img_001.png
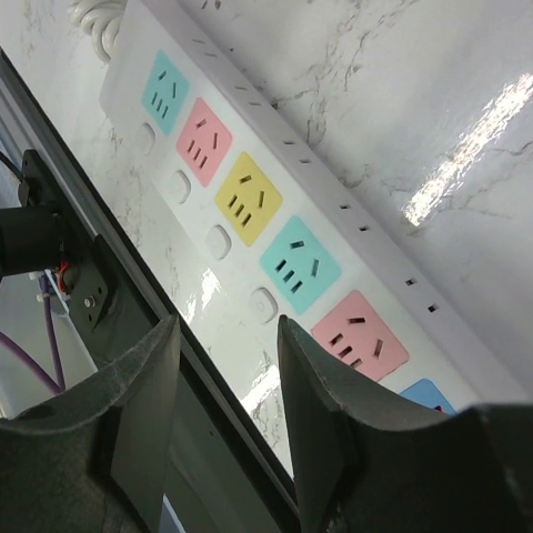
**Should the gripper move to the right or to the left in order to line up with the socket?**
right

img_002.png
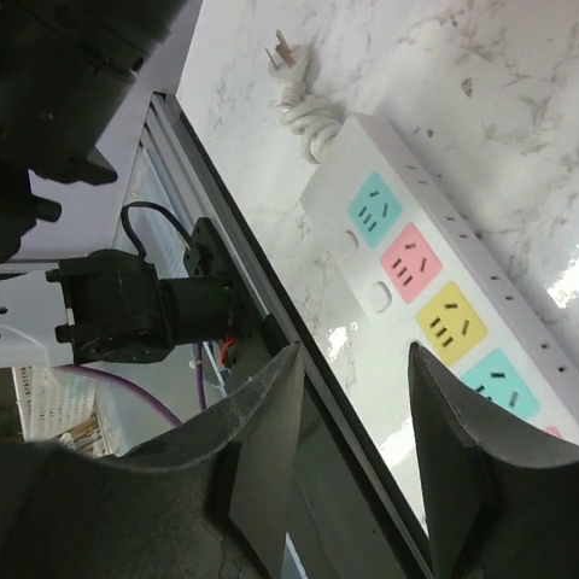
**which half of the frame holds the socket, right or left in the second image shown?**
right

